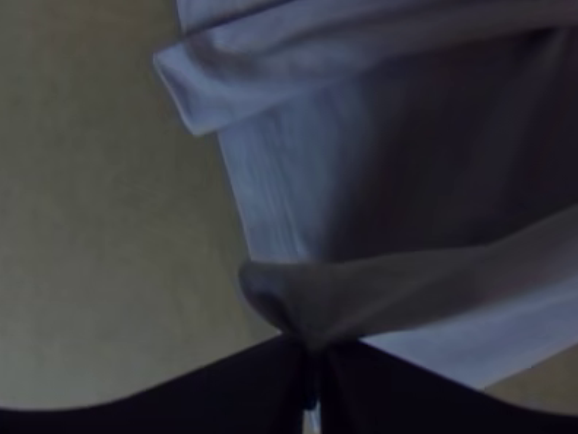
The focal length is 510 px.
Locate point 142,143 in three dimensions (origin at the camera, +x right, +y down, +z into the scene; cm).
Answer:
(-6.6, -3.2, 21.8)

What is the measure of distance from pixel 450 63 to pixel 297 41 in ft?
0.227

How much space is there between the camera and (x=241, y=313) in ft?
0.693

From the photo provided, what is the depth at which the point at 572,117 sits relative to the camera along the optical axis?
202 mm

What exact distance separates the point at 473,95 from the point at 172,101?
0.133 meters

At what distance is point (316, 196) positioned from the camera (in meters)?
0.212

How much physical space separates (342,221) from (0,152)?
0.168 m

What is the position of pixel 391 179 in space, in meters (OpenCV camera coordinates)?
(0.043, -0.016, 0.211)

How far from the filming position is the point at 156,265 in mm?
214

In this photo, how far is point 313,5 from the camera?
0.698 ft

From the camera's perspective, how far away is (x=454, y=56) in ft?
0.695

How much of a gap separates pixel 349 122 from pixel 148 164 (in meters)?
0.090

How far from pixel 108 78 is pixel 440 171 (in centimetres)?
15.6

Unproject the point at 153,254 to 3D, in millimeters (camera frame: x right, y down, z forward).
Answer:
(-59, 17, 214)

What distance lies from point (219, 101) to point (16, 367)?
16.0 cm

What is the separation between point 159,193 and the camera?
21.6 cm

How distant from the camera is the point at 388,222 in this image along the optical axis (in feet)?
0.688

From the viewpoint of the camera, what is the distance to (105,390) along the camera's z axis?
0.690 feet
